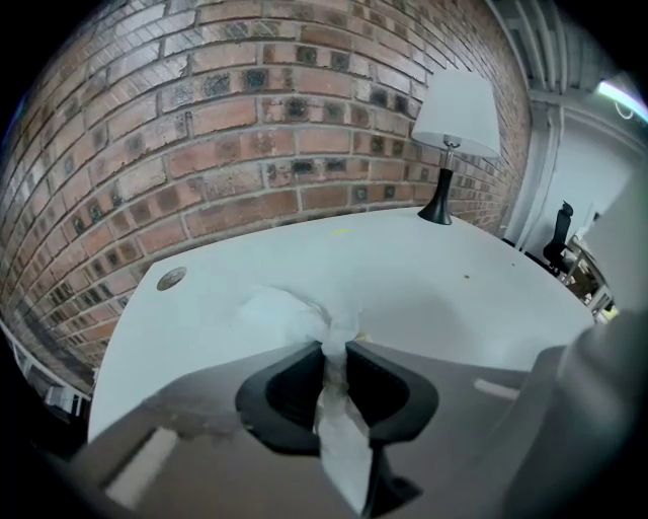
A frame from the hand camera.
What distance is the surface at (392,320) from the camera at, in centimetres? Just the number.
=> 13.5
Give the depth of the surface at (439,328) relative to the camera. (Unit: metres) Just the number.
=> 0.122
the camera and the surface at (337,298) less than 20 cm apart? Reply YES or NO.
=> YES
